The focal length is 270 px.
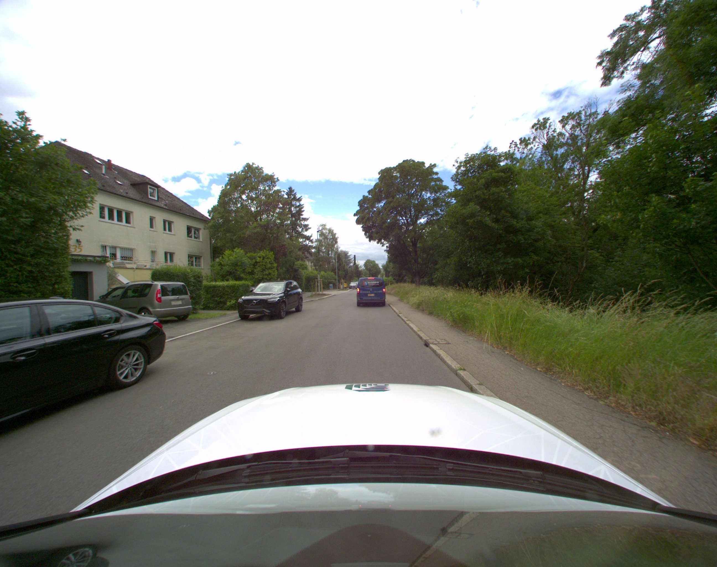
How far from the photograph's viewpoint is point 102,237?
64.0 ft

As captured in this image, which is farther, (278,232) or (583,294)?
(278,232)

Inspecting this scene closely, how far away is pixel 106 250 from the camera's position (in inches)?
780

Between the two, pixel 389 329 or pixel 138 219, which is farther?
pixel 138 219

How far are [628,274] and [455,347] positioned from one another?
15.2 metres

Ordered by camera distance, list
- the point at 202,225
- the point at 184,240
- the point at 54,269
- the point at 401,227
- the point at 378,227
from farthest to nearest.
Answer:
1. the point at 378,227
2. the point at 401,227
3. the point at 202,225
4. the point at 184,240
5. the point at 54,269

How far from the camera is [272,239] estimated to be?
25.4 metres

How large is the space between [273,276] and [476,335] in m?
21.4

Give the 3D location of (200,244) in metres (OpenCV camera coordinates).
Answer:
(-17.53, -3.97, 28.80)

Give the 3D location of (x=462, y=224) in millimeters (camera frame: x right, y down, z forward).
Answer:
(6032, -3472, 16369)

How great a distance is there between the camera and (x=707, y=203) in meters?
7.19

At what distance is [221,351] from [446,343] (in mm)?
5190

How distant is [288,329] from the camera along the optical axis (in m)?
9.22

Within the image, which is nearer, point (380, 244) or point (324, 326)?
point (324, 326)

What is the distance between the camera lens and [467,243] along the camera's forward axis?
1736 centimetres

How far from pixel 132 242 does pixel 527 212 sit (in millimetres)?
29267

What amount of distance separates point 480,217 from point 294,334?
41.8 feet

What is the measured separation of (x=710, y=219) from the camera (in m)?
7.33

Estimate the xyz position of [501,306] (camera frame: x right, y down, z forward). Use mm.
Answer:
(3231, 555, 6264)

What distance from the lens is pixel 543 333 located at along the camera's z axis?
4.76 metres

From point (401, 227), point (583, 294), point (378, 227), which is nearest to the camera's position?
point (583, 294)

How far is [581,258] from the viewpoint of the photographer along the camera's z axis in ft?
60.9

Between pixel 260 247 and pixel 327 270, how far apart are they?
130ft
